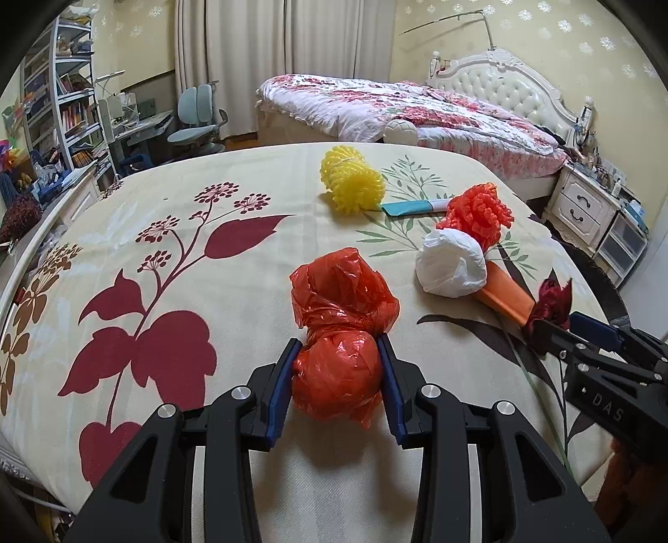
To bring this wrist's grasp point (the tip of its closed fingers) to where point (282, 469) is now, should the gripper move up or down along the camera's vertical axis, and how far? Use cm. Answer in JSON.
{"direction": "down", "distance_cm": 5.5}

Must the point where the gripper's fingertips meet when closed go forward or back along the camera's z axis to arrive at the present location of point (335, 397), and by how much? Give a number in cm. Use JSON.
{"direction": "back", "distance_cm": 4.4}

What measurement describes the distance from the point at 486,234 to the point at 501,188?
0.273m

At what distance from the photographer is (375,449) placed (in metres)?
0.104

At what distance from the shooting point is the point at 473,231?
0.152m

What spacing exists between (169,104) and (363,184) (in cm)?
285.4

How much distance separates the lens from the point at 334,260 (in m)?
0.110

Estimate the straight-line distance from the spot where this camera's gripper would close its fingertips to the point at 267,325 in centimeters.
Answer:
4.7

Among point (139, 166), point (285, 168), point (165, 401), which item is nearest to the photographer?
point (165, 401)

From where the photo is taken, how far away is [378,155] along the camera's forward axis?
358mm

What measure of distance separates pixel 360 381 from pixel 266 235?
0.523 ft

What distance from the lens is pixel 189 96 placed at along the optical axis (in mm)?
1574

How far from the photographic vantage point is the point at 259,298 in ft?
0.543

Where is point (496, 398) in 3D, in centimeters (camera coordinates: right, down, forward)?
(9.5, 7.0, 11.8)

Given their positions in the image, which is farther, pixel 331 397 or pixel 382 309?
pixel 382 309

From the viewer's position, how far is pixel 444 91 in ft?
5.104

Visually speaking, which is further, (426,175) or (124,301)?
(426,175)

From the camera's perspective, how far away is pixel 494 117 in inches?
50.26

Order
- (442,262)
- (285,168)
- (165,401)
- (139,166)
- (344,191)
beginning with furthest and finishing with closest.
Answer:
(139,166), (285,168), (344,191), (442,262), (165,401)

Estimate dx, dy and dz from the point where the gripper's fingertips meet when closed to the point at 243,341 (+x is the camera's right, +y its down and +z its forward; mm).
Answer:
(-55, 2, 12)

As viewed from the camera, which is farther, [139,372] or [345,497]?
[139,372]

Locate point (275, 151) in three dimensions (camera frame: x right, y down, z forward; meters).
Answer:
(-0.096, -0.206, 0.366)

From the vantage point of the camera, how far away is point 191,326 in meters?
0.148

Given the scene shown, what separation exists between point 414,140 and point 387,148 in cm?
24.3

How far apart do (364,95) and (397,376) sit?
123.4cm

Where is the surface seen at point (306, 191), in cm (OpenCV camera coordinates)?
(-3.1, -9.6, 26.5)

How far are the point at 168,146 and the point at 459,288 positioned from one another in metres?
2.798
